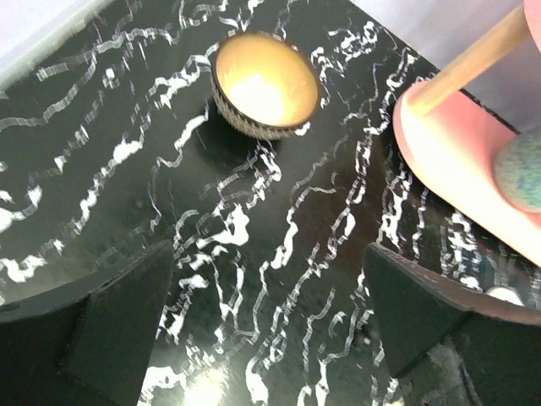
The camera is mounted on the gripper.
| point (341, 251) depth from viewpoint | 35 centimetres |
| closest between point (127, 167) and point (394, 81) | point (127, 167) |
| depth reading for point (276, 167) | 36 centimetres |
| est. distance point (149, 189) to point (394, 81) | 38 centimetres |
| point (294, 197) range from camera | 35 centimetres |
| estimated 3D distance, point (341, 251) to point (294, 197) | 8 centimetres |
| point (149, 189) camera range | 30 centimetres |
